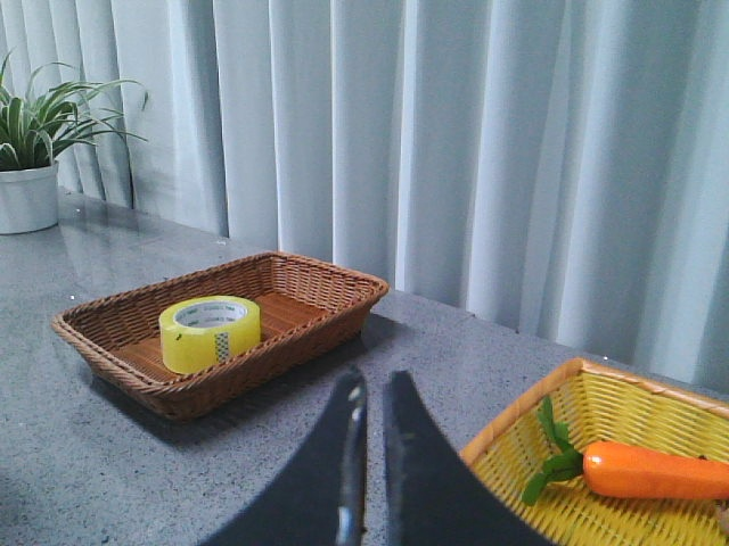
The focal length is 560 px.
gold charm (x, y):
No gold charm visible
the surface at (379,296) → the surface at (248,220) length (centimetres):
46.7
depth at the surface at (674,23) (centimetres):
59.2
